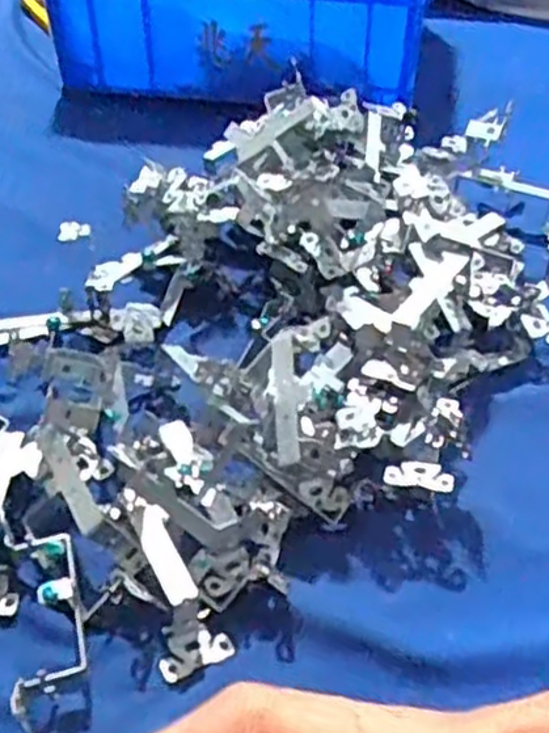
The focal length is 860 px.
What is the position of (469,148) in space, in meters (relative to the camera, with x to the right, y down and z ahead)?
(0.140, -0.156, 0.611)

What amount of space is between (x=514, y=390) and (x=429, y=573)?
13.8cm

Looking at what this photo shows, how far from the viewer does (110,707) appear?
382 mm

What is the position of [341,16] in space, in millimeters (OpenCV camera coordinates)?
(56, -292, 710)

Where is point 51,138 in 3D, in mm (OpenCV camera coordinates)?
(-192, -197, 746)

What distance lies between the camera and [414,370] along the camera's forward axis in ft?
1.566

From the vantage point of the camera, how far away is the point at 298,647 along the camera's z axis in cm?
40.3

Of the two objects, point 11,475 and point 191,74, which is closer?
point 11,475

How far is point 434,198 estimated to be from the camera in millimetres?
554

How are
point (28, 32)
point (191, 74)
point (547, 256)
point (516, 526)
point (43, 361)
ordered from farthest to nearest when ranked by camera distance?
point (28, 32)
point (191, 74)
point (547, 256)
point (43, 361)
point (516, 526)

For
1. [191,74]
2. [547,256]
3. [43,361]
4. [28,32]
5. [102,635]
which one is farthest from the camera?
[28,32]

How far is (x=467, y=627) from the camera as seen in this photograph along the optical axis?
40.7 cm

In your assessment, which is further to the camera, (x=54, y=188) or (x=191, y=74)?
(x=191, y=74)

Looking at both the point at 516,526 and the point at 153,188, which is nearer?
the point at 516,526

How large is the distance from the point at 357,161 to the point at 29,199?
25.8cm

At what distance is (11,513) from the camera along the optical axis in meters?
0.430

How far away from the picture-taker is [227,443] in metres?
0.438

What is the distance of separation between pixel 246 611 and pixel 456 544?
11.2cm

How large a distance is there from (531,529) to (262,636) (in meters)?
0.152

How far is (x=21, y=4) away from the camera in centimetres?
93.9

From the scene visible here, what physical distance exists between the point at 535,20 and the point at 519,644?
765 millimetres

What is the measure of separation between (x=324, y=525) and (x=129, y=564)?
0.099 m

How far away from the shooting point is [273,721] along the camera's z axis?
299 millimetres
